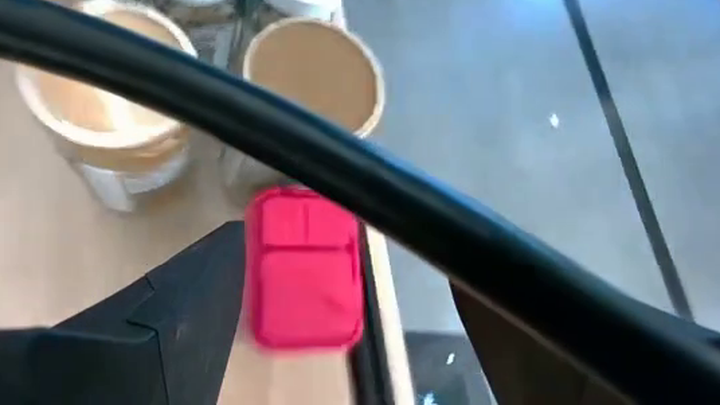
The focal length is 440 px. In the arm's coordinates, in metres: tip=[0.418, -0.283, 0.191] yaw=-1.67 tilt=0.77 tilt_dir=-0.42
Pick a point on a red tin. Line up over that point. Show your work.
Red tin: pixel (305, 263)
Where the gripper would land: (280, 273)
Gap right in the image ≈ 0.011 m
Gap up in the image ≈ 0.004 m
Image right, in the arm's axes = (cos(yaw), sin(yaw)) = (cos(-1.67), sin(-1.67)) = (-0.099, -0.995)
Image up, in the arm's axes = (-sin(yaw), cos(yaw)) = (0.995, -0.099)
Move = gap right × image right + gap up × image up = 0.011 × (-0.099, -0.995) + 0.004 × (0.995, -0.099) = (0.003, -0.011) m
New position = tip + move = (0.418, -0.283) + (0.003, -0.011) = (0.421, -0.294) m
Distance to move = √(0.003² + (-0.011)²) = 0.011 m
Lined up already (within 0.02 m)? 0.011 < 0.02, so yes
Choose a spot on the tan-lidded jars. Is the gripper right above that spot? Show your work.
Tan-lidded jars: pixel (312, 76)
Where the gripper would land: (280, 273)
Gap right in the image ≈ 0.004 m
Gap up in the image ≈ 0.072 m
Image right, in the arm's axes = (cos(yaw), sin(yaw)) = (cos(-1.67), sin(-1.67)) = (-0.099, -0.995)
Image up, in the arm's axes = (-sin(yaw), cos(yaw)) = (0.995, -0.099)
Move = gap right × image right + gap up × image up = 0.004 × (-0.099, -0.995) + 0.072 × (0.995, -0.099) = (0.071, -0.011) m
New position = tip + move = (0.418, -0.283) + (0.071, -0.011) = (0.489, -0.294) m
Distance to move = √(0.071² + (-0.011)²) = 0.072 m
Lined up (within 0.02 m)? 0.072 ≥ 0.02, so no
